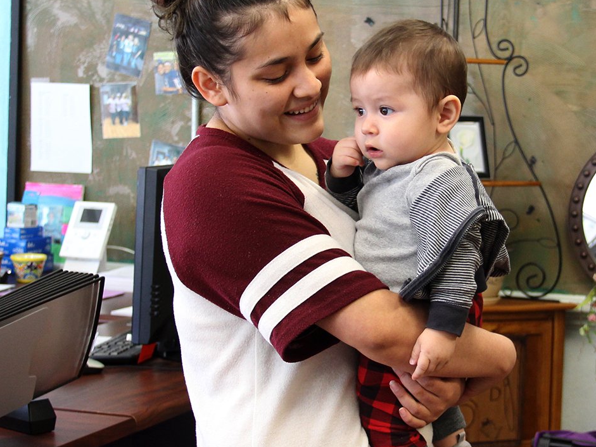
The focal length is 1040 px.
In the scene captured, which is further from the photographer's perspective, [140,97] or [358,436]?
[140,97]

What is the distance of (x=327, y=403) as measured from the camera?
49.2 inches

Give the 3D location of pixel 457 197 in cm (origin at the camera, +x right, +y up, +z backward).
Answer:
(20, 3, -128)

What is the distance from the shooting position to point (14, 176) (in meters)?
4.40

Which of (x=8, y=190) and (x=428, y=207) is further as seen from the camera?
(x=8, y=190)

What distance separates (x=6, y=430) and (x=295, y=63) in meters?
1.02

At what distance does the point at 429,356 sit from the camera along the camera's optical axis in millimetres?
1210

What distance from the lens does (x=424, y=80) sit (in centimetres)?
138

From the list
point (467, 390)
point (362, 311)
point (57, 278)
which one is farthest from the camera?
point (57, 278)

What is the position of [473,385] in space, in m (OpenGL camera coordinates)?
(0.23, -0.22, -1.38)

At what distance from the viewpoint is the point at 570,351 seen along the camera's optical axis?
3604mm

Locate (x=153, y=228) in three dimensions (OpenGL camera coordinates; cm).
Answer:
(-32, -1, -238)

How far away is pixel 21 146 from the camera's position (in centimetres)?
442

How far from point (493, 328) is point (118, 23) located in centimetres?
194

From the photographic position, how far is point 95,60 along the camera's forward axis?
14.1ft

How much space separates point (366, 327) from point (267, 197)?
182 mm

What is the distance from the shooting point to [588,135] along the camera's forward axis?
3.55 metres

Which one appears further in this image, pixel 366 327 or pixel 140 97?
pixel 140 97

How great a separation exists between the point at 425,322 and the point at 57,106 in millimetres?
3346

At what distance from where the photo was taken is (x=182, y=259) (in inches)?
46.8

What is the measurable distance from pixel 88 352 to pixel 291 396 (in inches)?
38.8

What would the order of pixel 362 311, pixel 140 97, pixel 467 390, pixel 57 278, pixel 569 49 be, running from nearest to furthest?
pixel 362 311
pixel 467 390
pixel 57 278
pixel 569 49
pixel 140 97

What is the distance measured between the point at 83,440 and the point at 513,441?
193cm
